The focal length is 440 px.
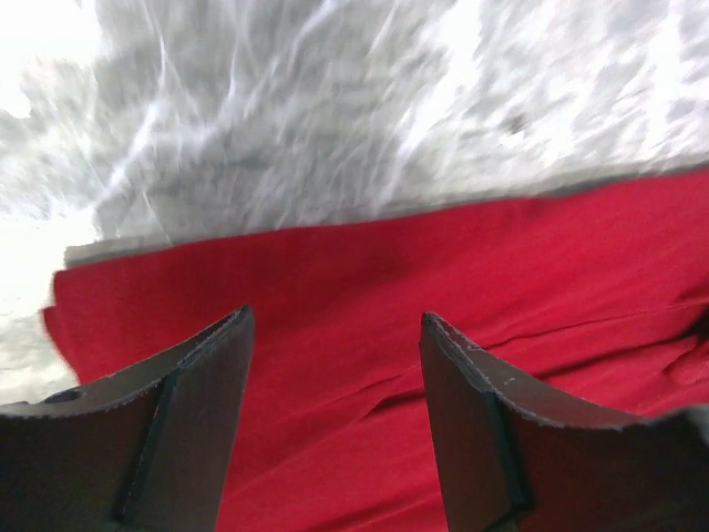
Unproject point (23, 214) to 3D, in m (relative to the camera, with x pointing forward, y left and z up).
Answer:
(0.129, 0.099, 0.016)

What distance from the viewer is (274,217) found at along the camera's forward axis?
161mm

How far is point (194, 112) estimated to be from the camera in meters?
0.135

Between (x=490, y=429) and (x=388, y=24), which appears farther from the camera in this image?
(x=388, y=24)

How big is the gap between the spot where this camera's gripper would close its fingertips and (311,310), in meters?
0.031

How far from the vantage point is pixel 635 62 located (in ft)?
0.643

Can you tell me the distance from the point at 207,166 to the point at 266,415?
11.2 centimetres

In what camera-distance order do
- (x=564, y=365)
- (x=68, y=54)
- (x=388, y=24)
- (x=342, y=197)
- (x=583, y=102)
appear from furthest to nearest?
(x=564, y=365)
(x=583, y=102)
(x=342, y=197)
(x=388, y=24)
(x=68, y=54)

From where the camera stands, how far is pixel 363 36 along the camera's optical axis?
14.5cm

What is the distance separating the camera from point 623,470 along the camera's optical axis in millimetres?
43

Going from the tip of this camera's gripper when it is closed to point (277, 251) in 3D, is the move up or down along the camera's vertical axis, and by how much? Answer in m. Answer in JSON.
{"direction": "up", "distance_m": 0.024}

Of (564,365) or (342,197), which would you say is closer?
(342,197)

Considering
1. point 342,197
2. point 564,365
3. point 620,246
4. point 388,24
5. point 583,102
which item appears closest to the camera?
point 388,24

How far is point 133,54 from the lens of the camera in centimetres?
12.3

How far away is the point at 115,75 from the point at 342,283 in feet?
0.345

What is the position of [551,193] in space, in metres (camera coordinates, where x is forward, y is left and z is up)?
(0.211, -0.097, 0.037)

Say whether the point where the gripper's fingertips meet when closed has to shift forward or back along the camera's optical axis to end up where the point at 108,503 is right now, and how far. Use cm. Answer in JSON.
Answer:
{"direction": "back", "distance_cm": 8.3}

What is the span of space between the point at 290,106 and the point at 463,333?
0.465 ft

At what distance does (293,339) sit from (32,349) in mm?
92

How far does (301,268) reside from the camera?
0.559 ft

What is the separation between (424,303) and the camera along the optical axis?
20.5cm

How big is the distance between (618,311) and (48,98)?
0.994 ft

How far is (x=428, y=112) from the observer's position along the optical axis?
0.167 m

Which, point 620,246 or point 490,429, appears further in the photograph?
point 620,246

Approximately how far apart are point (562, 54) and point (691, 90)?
94 mm

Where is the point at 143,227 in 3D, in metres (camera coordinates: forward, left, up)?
(0.144, 0.070, 0.014)

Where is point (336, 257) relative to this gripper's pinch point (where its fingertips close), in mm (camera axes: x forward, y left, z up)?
(26, 1, 22)
